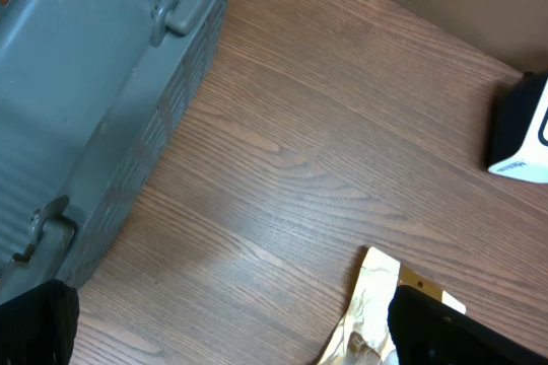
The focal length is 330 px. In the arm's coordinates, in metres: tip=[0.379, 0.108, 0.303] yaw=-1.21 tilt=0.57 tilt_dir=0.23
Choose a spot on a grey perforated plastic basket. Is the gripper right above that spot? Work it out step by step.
Grey perforated plastic basket: pixel (52, 82)
Going straight down, the gripper lands at: (209, 238)
Gap right in the picture ≈ -0.196 m
Gap up in the picture ≈ 0.187 m
Picture right, in the arm's axes = (cos(yaw), sin(yaw)) = (cos(-1.21), sin(-1.21)) = (0.353, -0.936)
Picture up, in the arm's axes = (-sin(yaw), cos(yaw)) = (0.936, 0.353)
Move = gap right × picture right + gap up × picture up = -0.196 × (0.353, -0.936) + 0.187 × (0.936, 0.353) = (0.106, 0.249) m
Goal = tip + move = (0.379, 0.108) + (0.106, 0.249) = (0.485, 0.357) m
Distance to move = √(0.106² + 0.249²) = 0.271 m
Lined up (within 0.02 m)? 0.271 ≥ 0.02, so no
